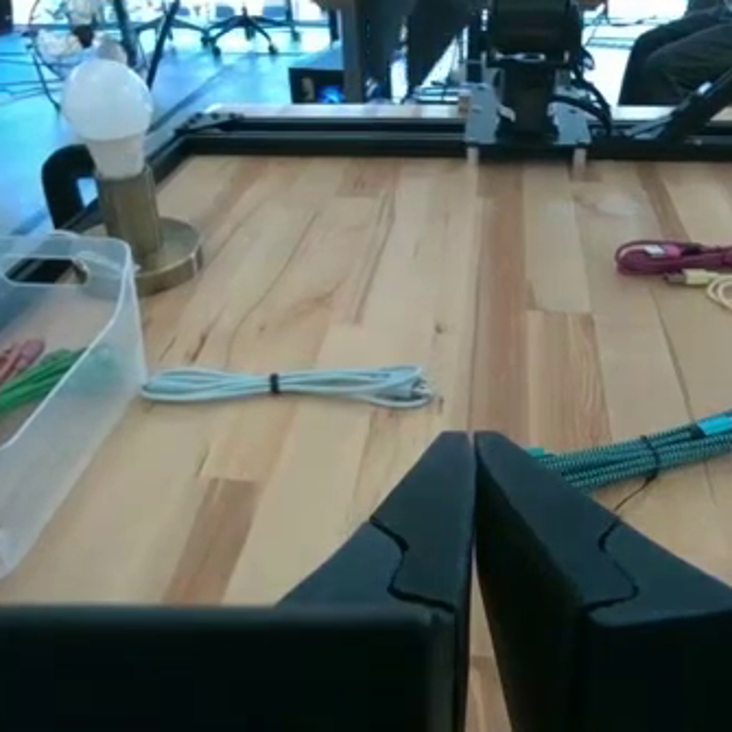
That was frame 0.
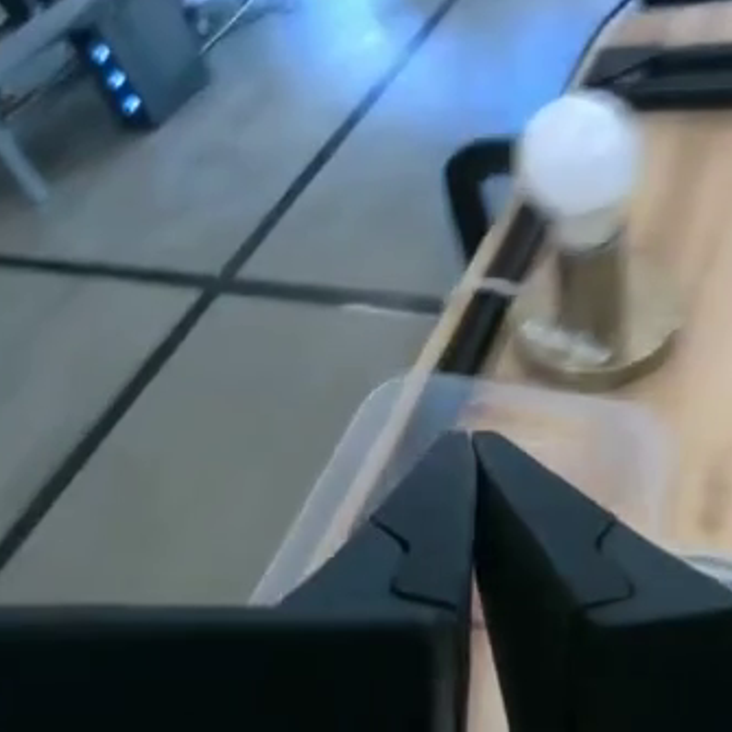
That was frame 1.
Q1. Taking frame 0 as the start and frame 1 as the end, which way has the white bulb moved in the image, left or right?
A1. Right.

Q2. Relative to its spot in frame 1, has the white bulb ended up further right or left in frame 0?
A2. Left.

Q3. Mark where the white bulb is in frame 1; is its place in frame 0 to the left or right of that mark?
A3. Left.

